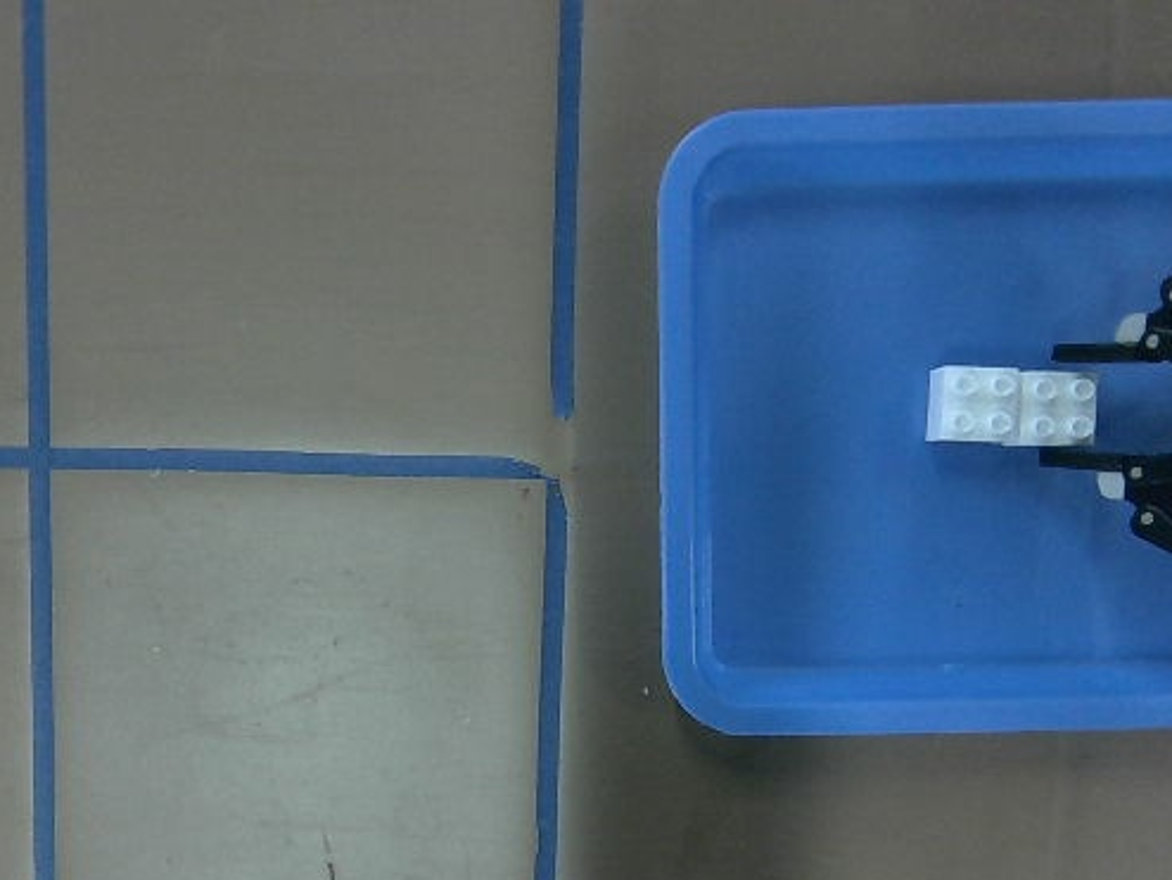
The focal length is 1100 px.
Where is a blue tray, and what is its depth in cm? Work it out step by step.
Position in the image: (874, 579)
Edge pixels: (961, 108), (967, 729)
Size in pixels = √((967 − 961)² + (729 − 108)²) = 621 px
Physical size ≈ 26.2 cm
Distance from the camera = focal length × physical size ÷ size in pixels = 1100 × 26.2 ÷ 621 = 46.4 cm
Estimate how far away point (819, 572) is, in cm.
50.3
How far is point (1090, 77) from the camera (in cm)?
47.9
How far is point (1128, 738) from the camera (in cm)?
50.8
